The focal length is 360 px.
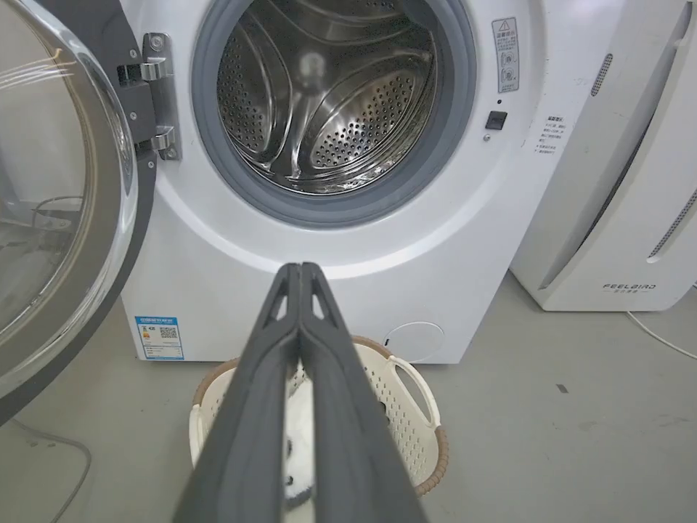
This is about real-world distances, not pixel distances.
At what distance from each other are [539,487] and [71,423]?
759 mm

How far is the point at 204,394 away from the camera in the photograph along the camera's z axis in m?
0.45

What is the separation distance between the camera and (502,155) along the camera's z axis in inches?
19.34

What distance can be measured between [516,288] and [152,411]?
0.93m

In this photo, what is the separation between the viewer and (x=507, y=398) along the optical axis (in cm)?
71.5

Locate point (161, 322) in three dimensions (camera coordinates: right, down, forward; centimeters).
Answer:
(-31.0, 10.3, 55.6)

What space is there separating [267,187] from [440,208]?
250 mm

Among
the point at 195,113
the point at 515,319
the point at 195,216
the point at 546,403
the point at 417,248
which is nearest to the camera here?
the point at 195,113

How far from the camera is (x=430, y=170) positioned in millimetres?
491

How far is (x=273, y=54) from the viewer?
2.258 feet

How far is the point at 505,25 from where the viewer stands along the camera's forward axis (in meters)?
0.40

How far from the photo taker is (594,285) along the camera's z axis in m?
0.89

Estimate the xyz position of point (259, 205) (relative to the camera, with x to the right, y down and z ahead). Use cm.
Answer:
(-12.5, -7.8, 48.4)

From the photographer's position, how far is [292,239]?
1.707ft

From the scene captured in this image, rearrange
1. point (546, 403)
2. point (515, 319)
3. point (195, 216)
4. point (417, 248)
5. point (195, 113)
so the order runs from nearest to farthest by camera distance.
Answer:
1. point (195, 113)
2. point (195, 216)
3. point (417, 248)
4. point (546, 403)
5. point (515, 319)

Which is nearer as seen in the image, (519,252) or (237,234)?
(237,234)

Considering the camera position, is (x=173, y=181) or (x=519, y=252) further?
(x=519, y=252)

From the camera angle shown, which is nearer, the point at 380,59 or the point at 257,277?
the point at 257,277

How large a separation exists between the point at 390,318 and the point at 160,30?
0.52m

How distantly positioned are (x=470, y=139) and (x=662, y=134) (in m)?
0.45

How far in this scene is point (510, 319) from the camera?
91.1 centimetres

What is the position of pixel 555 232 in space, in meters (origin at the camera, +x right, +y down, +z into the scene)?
(0.490, -0.069, 0.895)

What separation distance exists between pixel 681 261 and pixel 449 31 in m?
0.85
